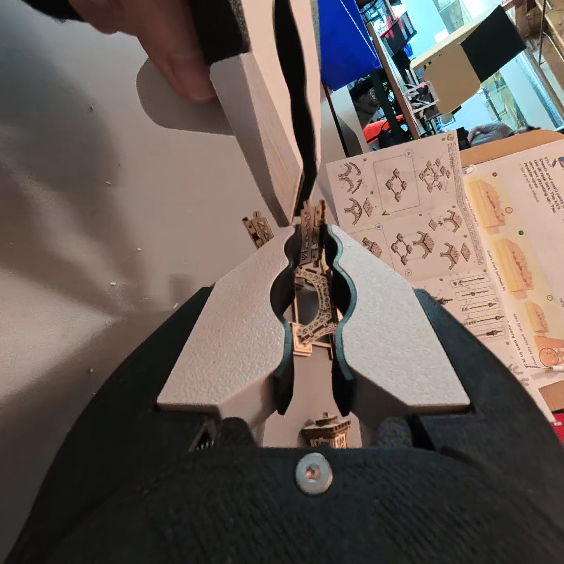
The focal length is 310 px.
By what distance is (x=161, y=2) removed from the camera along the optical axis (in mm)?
92

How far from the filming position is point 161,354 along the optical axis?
78 mm

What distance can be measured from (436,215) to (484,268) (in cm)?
8.6

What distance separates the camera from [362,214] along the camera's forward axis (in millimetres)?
390

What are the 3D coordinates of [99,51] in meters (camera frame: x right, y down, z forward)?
(-0.113, -0.144, 0.196)

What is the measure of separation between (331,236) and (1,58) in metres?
0.178

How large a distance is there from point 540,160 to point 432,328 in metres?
0.466

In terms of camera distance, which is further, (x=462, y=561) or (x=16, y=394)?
(x=16, y=394)

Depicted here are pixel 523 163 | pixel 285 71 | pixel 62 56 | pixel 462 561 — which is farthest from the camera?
pixel 523 163

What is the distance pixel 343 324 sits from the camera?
0.084m

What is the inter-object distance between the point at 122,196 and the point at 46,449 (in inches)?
4.69

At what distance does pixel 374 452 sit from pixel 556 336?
43.0 cm

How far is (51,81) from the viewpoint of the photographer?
0.168 m

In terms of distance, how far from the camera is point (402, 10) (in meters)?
3.869

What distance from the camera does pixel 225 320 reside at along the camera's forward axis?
86mm

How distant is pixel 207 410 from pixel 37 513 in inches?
1.07

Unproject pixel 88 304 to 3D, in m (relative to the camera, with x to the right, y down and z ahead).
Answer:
(-0.085, 0.009, 0.152)

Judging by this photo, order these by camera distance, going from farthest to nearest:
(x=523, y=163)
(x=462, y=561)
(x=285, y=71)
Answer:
(x=523, y=163) > (x=285, y=71) > (x=462, y=561)

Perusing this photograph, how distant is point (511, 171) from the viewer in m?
0.383

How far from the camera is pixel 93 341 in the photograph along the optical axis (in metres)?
0.149

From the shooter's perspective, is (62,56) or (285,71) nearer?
(285,71)

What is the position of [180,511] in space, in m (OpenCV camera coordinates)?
(-0.014, 0.033, 0.050)

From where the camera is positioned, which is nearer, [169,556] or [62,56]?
[169,556]
